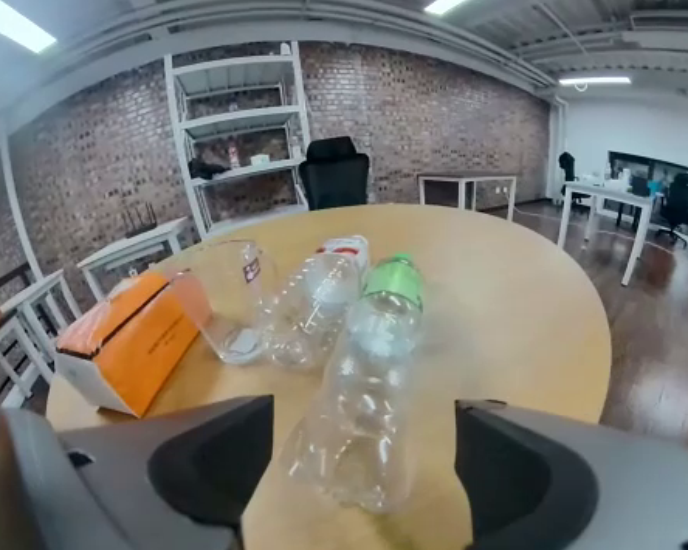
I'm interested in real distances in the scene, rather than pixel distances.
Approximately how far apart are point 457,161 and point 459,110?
0.774m

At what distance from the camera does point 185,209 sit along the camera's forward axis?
209.2cm

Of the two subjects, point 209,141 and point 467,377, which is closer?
point 467,377

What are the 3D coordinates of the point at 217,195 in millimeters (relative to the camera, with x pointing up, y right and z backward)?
(797, -1278, -2175)

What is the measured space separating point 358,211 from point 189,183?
4.710 ft

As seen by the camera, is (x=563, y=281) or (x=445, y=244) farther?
(x=445, y=244)

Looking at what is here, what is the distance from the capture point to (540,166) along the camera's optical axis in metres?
3.886

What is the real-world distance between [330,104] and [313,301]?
2.763 m

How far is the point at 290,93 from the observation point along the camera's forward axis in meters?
2.050

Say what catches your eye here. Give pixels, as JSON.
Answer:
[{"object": "green-capped bottle", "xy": [364, 385]}]

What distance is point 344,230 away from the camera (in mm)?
597

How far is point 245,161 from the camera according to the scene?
2.162 meters

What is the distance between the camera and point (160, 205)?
6.496ft

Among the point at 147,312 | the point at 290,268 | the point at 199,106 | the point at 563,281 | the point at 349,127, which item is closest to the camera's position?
the point at 147,312

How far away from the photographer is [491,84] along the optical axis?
2.802 meters

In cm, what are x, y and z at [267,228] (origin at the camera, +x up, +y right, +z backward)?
(15.4, -25.4, -75.4)

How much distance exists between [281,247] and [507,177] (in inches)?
126.57

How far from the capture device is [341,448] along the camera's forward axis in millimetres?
121
